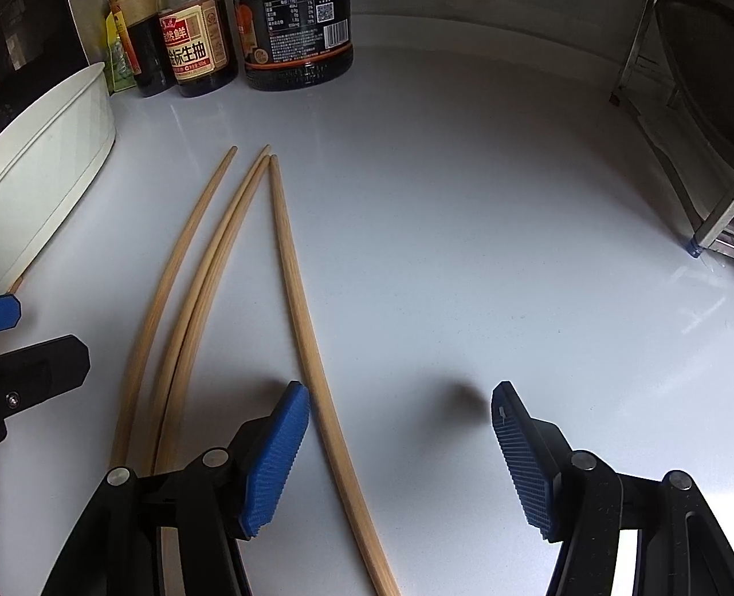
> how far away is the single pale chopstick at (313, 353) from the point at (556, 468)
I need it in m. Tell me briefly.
roughly 0.096 m
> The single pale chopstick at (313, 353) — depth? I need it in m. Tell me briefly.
Around 0.135 m.
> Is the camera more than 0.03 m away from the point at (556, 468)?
Yes
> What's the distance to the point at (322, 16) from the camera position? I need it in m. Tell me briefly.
Looks like 0.211 m.
